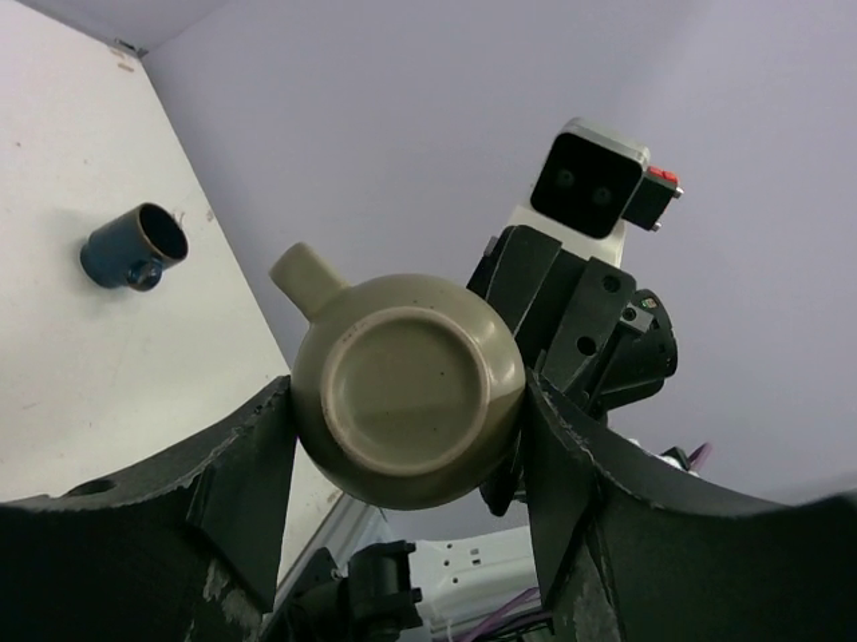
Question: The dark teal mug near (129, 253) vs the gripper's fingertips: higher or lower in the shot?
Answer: higher

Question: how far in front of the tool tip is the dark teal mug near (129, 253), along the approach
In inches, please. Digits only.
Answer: 11.4

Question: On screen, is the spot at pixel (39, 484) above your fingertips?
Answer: no

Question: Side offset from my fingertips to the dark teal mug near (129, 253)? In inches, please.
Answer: left by 10.8

